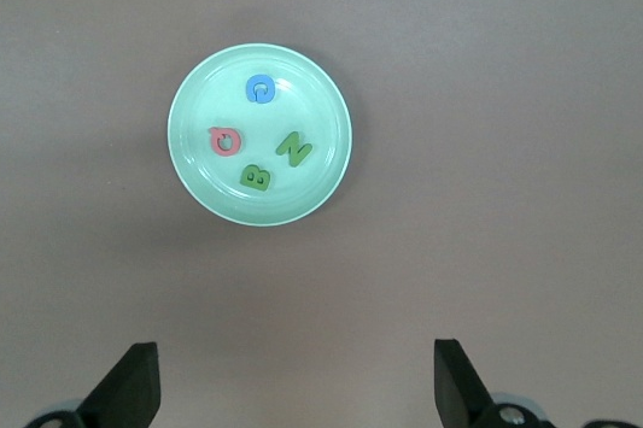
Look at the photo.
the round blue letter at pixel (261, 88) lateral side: left
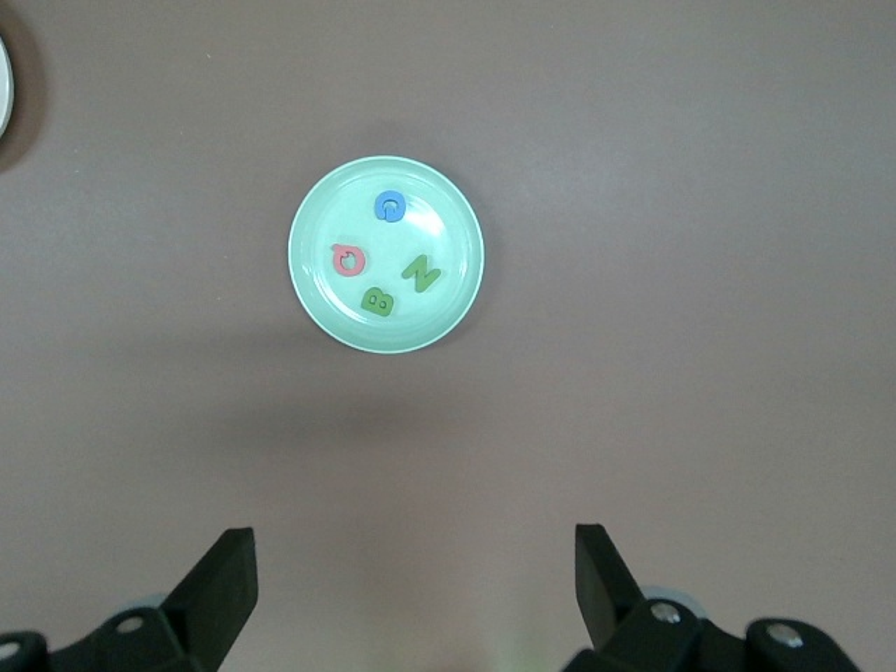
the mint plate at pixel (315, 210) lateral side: left
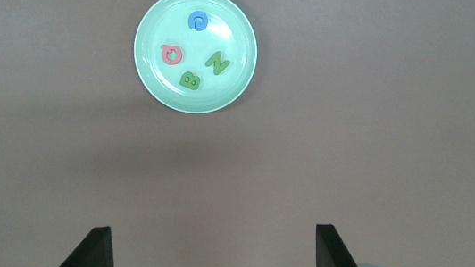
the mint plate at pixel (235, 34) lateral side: right
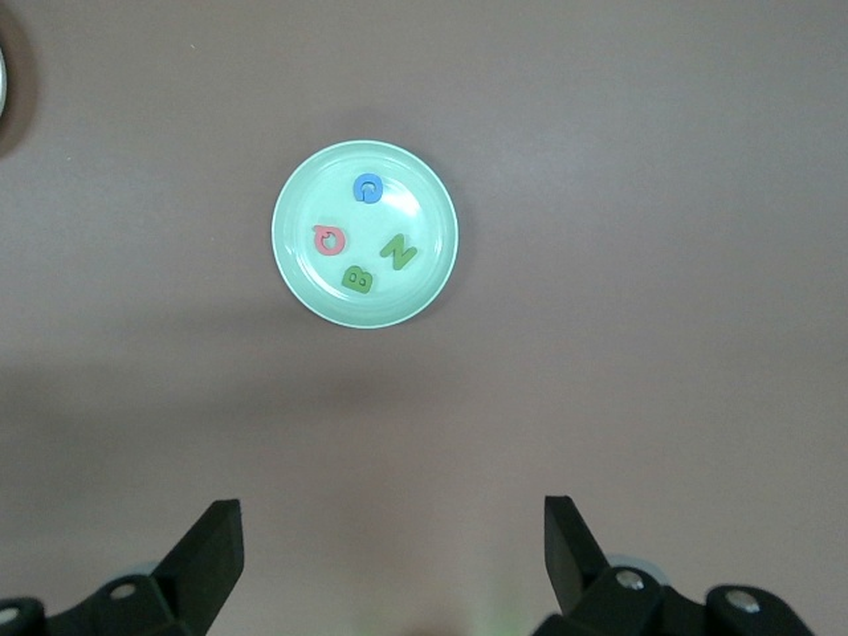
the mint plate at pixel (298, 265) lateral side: left
